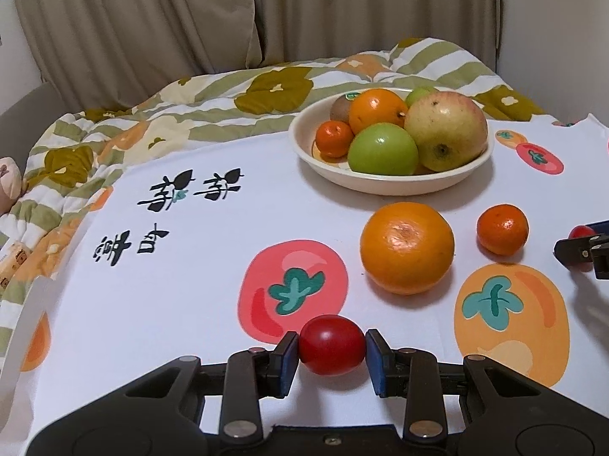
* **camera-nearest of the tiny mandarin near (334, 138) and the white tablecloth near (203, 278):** the white tablecloth
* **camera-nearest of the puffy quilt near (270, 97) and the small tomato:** the small tomato
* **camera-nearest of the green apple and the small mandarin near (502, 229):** the small mandarin
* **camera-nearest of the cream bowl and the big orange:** the big orange
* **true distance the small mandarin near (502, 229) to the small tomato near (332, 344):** 14.0cm
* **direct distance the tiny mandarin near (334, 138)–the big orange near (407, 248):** 15.1cm
